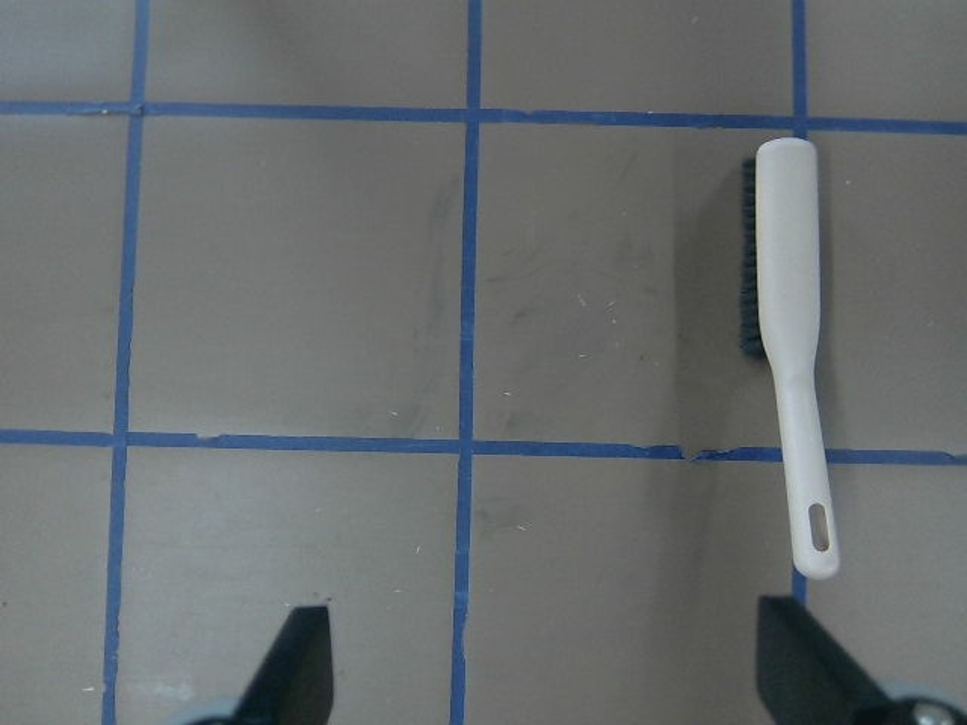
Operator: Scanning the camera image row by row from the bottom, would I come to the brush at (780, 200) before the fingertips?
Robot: no
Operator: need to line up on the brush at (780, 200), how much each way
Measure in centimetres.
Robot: right: 17.2, up: 13.2
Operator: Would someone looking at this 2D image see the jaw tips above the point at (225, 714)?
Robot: yes
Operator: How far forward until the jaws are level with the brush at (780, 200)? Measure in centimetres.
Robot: 30.3
